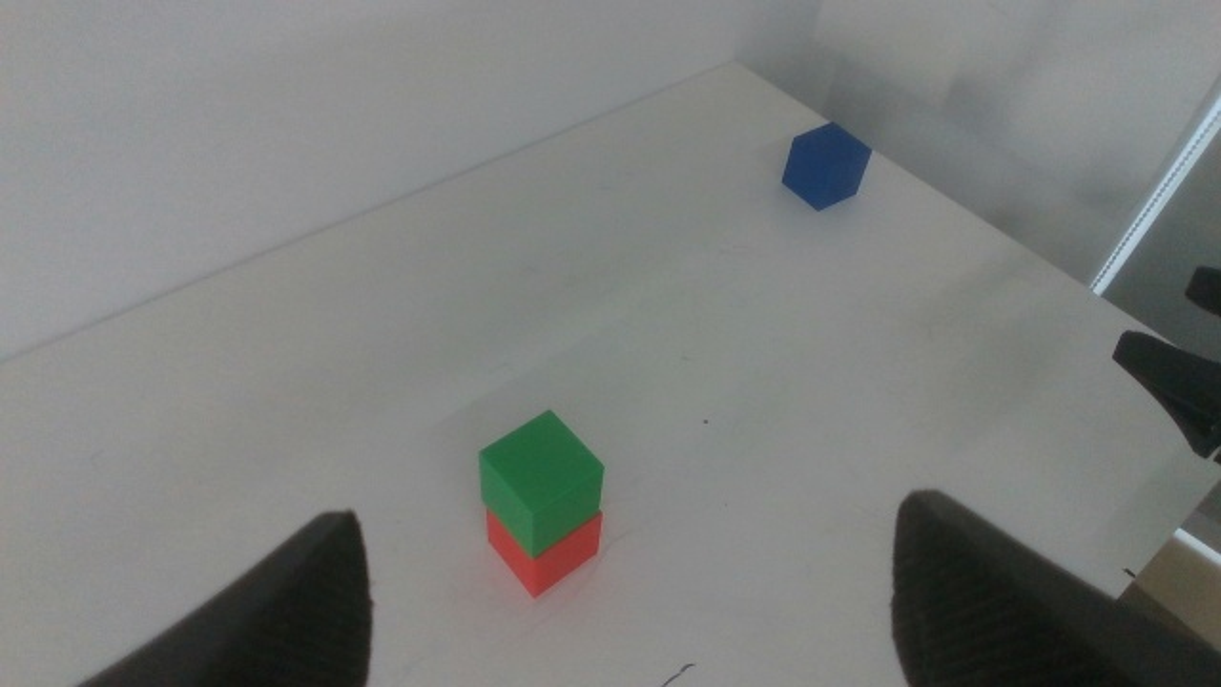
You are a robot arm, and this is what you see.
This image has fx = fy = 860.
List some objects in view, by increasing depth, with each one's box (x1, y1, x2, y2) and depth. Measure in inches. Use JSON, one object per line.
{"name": "green cube", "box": [481, 410, 605, 557], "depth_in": 18.4}
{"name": "red cube", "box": [486, 510, 603, 597], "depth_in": 20.5}
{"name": "blue cube", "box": [782, 122, 872, 210], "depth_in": 31.1}

